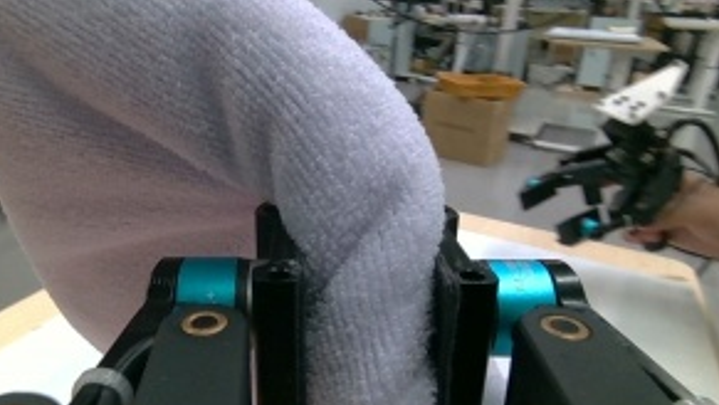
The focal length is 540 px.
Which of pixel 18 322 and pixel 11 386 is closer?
pixel 11 386

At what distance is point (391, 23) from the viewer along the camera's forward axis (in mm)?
4149

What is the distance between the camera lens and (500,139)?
3.09 metres

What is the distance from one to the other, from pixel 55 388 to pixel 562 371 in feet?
1.29

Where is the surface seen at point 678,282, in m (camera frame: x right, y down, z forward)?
(0.335, 0.086, 0.605)

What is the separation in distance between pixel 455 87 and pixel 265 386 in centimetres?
300.7

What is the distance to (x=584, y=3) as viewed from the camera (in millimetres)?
4406

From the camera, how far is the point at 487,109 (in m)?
2.92

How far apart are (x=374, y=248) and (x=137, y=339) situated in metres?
0.04

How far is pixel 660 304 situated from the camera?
1.825ft

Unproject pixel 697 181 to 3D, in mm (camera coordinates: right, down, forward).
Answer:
(301, -18, 516)

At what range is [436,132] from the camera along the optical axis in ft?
10.20

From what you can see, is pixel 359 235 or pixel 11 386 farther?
pixel 11 386

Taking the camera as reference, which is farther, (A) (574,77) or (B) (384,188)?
(A) (574,77)

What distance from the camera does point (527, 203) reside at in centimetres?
57.4

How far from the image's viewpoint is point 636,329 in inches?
20.09

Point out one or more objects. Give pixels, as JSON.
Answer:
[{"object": "towel", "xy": [184, 141]}]

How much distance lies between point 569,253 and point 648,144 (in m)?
0.18
